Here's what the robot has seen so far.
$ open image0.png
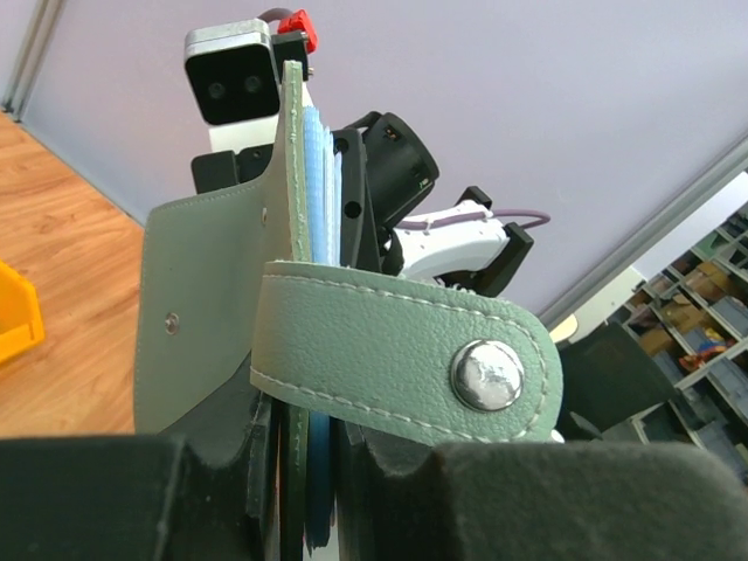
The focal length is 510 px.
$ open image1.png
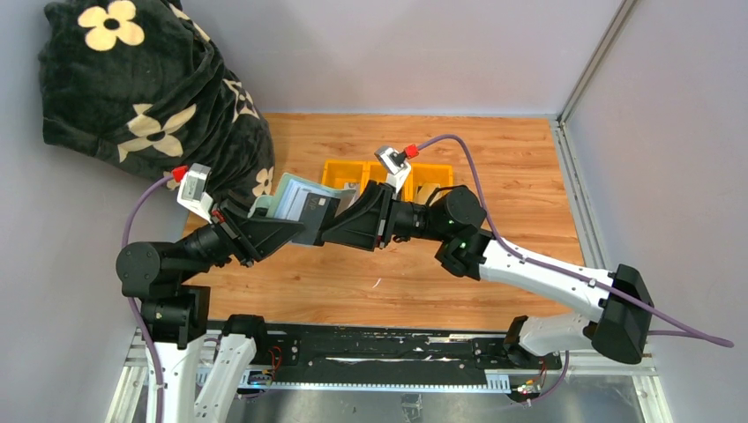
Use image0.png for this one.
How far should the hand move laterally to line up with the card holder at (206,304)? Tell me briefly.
3.3 cm left or so.
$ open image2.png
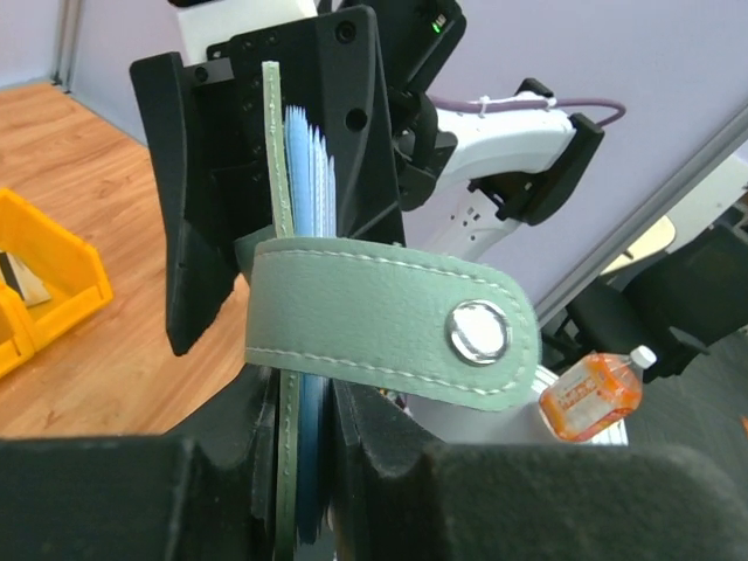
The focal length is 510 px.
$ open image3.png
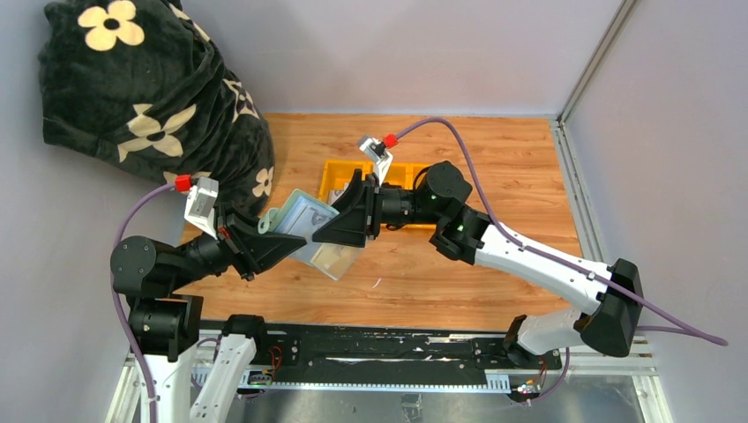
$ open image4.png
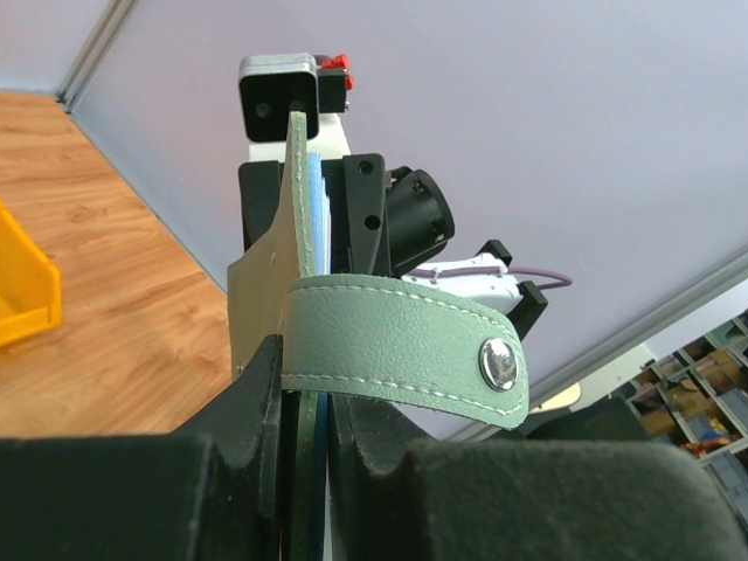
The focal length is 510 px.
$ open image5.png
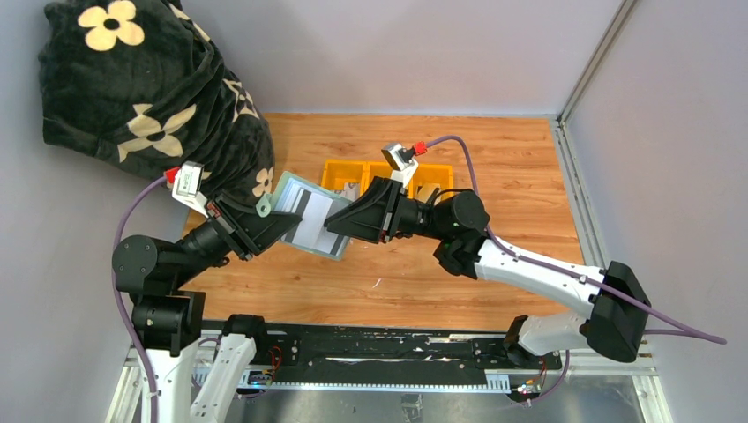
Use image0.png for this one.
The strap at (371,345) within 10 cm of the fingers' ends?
Yes
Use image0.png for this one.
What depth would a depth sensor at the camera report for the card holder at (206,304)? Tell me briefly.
The camera is 15.5 cm from the card holder at (206,304).
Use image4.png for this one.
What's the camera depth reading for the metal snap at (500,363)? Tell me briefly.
I'd estimate 10.0 cm.
